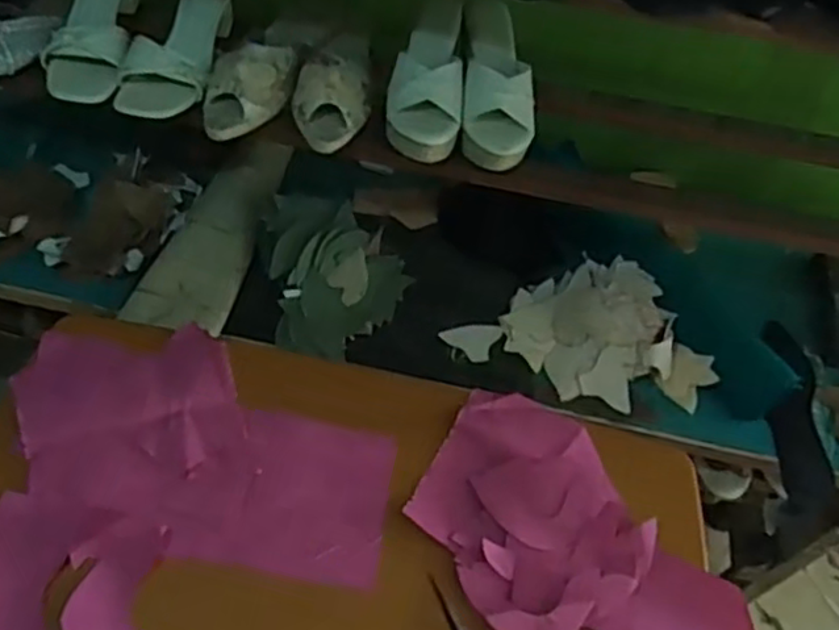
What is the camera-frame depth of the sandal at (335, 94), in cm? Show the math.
Edge pixels: (331, 38), (331, 154)
Actual span across the line of sight ≈ 13.5 cm
Span in pixels = 154 - 38 = 116 px
Focal length ≈ 810 px
Distance = focal length · actual span / span in pixels = 810 · 13.5 / 116 = 94.3 cm
